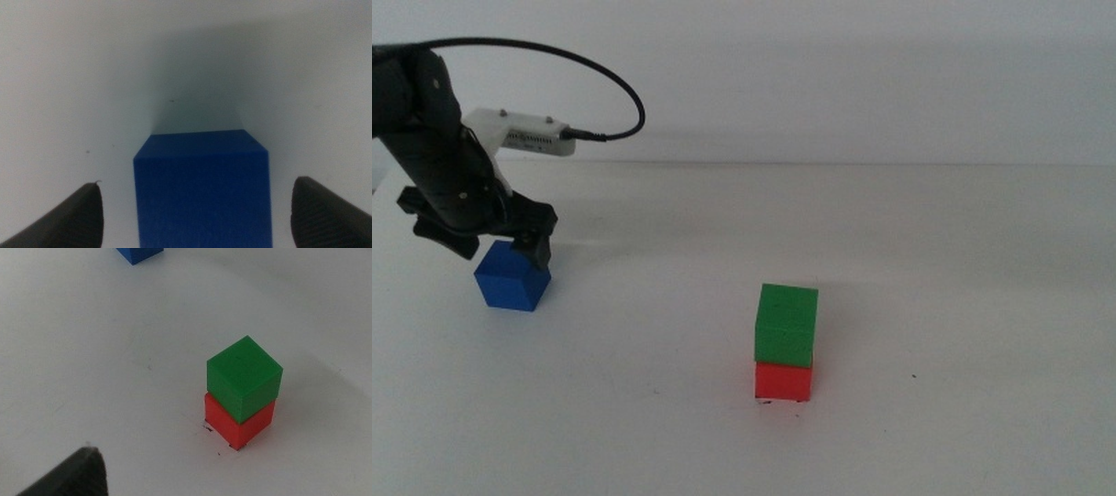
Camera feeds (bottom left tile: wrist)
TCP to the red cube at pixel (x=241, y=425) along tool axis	32.0 cm
